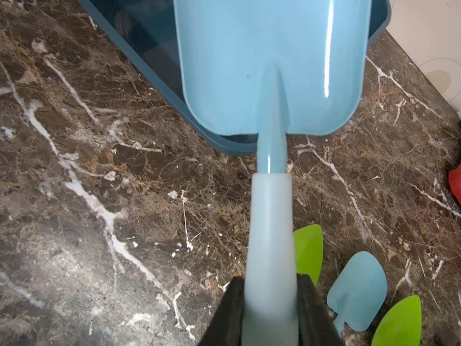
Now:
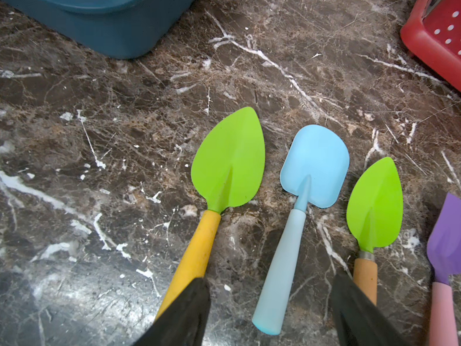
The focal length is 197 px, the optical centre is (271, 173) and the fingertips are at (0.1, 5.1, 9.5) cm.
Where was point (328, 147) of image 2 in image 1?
[372, 278]
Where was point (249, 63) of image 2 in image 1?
[322, 174]
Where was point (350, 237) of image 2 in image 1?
out of view
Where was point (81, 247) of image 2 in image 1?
[159, 321]
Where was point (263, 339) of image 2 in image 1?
out of view
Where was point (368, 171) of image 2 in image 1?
[397, 305]
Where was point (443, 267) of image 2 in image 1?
out of view
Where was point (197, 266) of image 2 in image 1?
out of view
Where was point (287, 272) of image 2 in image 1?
out of view
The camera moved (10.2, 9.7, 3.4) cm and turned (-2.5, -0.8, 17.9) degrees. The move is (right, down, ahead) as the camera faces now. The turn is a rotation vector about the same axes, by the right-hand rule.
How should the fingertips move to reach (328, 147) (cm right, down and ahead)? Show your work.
In image 1: (372, 278)
Lens distortion: small, but non-square pixels can throw off triangulation
Estimated depth ≈ 23.1 cm
Right of the camera ≈ 6.7 cm
Down from the camera ≈ -2.8 cm
Offset = (right, down, depth) - fingertips = (6.7, -2.8, 23.1) - (0.1, 5.1, 9.5) = (6.6, -7.9, 13.6) cm
Would closing now pinch that exact spot? no
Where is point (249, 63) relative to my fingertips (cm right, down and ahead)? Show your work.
In image 1: (322, 174)
Lens distortion: small, but non-square pixels can throw off triangulation
Estimated depth ≈ 25.3 cm
Right of the camera ≈ -2.8 cm
Down from the camera ≈ -13.2 cm
Offset = (right, down, depth) - fingertips = (-2.8, -13.2, 25.3) - (0.1, 5.1, 9.5) = (-2.9, -18.3, 15.8) cm
Would closing now pinch that exact spot? no
